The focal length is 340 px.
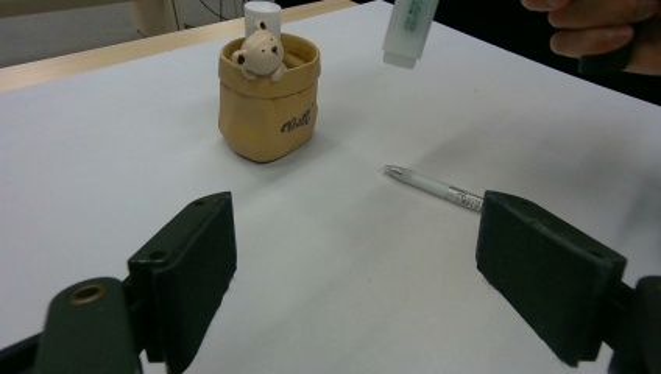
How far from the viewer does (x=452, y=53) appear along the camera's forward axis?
1.579 ft

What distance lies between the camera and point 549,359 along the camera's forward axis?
0.626ft

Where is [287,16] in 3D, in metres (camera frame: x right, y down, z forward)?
(-0.072, -0.288, 0.568)

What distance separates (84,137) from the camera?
0.283 m

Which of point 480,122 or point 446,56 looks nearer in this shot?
point 480,122

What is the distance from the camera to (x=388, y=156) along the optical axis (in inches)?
12.00

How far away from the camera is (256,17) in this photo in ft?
0.739

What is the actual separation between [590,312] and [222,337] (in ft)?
0.556

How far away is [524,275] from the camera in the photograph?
8.2cm

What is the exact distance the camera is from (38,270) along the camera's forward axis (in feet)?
0.649

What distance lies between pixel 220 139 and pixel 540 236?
27.1 centimetres

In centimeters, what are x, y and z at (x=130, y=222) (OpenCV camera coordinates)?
(-13.6, 2.4, 22.8)

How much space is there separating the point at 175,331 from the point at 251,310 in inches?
5.34

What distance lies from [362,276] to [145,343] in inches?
6.41

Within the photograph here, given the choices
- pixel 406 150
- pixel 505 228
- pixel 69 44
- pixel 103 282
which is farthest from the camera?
pixel 69 44

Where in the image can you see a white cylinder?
[262, 14]

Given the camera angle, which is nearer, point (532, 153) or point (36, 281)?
point (36, 281)

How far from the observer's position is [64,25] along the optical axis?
193.2 centimetres
